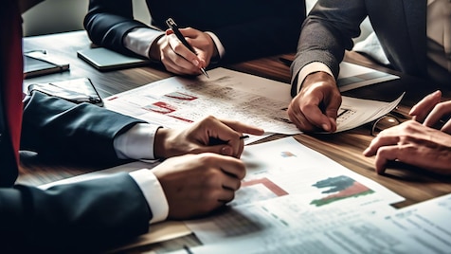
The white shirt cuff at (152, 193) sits 1263 mm from the camera.
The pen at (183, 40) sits 1860 mm from the camera.
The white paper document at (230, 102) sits 1663 mm from the camera.
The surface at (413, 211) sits 1268 mm from the camera.
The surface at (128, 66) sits 1907 mm from the camera.
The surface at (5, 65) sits 1303 mm from the camera.
